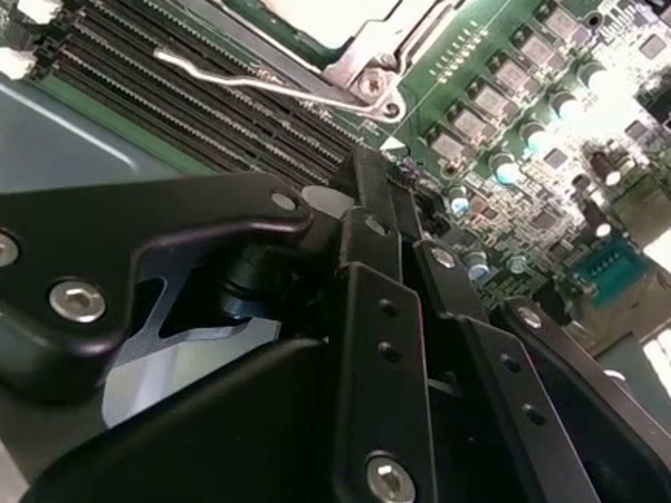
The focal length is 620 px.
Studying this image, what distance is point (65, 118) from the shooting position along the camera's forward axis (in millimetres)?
200

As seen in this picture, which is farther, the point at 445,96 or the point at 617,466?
the point at 445,96

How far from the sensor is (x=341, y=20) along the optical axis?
0.179 m

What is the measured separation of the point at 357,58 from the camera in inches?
7.32

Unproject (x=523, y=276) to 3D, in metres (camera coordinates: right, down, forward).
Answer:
(0.075, 0.010, 0.248)

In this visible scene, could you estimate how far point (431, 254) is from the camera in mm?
124

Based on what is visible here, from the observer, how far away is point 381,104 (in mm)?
203

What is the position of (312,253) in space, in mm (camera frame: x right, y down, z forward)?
(-4, 0, 111)

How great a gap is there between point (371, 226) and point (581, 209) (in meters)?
0.138

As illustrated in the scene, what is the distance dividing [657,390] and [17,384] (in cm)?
20.1

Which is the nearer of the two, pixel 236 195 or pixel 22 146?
pixel 236 195

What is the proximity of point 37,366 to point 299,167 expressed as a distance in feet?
0.514

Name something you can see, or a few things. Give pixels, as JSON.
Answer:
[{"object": "thin wire locking lever", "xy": [244, 82]}]

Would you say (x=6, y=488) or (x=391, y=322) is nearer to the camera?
(x=6, y=488)

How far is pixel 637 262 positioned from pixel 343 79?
0.435 feet

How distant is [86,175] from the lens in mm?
196

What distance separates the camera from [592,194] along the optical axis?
0.737ft

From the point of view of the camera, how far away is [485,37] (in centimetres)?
19.0
